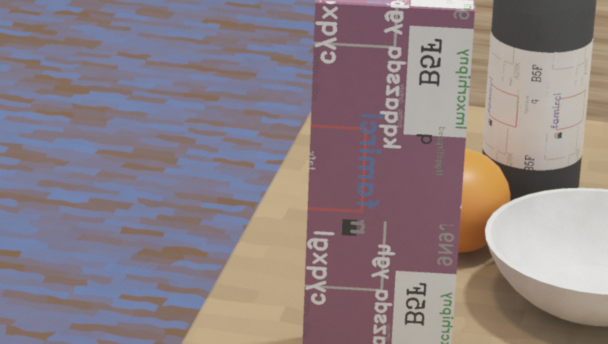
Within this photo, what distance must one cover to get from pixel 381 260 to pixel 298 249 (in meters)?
0.202

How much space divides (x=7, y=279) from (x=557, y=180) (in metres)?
1.881

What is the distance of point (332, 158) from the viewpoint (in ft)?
3.682

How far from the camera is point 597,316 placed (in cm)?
124.0

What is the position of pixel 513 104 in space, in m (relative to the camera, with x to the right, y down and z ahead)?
(0.123, -0.039, 1.344)

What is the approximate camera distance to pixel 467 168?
1.317 m

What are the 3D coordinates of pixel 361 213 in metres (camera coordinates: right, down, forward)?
(0.029, 0.021, 1.134)

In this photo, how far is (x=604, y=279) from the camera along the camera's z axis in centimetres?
131.3

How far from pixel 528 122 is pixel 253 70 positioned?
8.236 ft

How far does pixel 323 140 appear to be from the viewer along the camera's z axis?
111.9 cm

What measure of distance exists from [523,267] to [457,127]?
21.6 centimetres

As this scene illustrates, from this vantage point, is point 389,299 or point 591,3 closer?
point 389,299

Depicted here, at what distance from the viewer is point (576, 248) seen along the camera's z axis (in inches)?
52.43

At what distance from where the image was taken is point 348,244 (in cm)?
114.2

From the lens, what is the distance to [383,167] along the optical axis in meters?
1.123

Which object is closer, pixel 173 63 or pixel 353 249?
pixel 353 249

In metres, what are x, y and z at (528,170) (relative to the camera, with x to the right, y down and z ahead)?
(0.133, -0.001, 1.358)

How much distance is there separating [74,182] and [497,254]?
7.285 ft

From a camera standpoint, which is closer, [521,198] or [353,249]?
[353,249]

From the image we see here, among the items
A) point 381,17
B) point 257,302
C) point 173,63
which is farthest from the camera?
point 173,63

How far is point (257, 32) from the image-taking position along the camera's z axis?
3994 mm

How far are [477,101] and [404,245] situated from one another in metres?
0.585

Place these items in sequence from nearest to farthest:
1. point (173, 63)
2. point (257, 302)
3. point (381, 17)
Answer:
point (381, 17)
point (257, 302)
point (173, 63)
